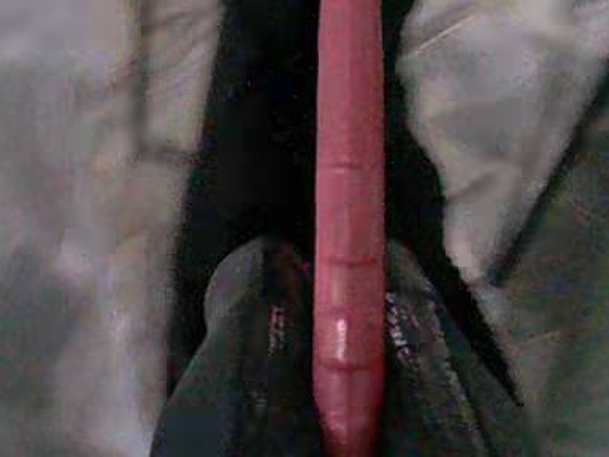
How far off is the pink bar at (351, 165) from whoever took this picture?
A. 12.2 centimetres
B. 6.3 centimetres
B
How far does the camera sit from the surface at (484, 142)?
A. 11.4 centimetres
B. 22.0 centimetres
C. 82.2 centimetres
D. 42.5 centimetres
C
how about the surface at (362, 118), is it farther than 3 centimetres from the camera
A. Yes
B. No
A
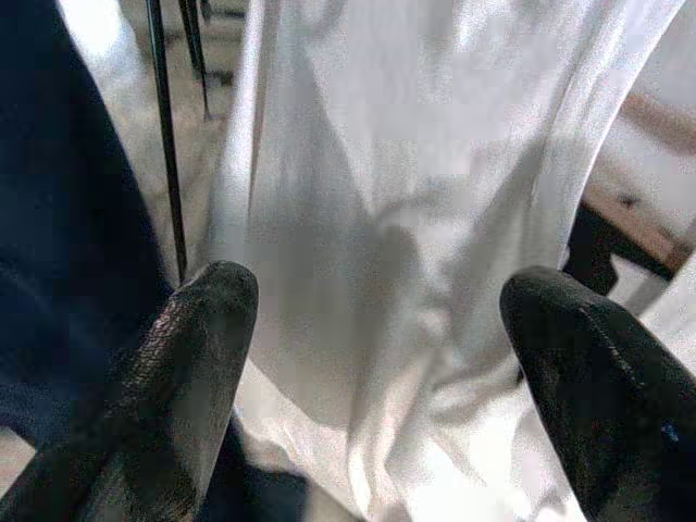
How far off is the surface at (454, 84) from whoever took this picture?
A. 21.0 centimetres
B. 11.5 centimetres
A
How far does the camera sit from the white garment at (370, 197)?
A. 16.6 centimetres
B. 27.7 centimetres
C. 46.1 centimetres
B
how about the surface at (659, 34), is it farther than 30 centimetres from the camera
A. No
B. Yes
A
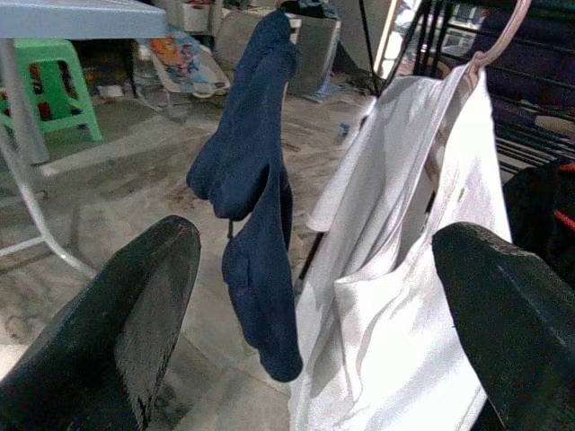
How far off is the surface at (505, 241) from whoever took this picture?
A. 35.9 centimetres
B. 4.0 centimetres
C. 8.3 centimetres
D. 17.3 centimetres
C
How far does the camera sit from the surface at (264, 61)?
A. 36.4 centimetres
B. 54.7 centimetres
A
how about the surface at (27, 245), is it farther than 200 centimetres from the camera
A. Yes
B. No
B
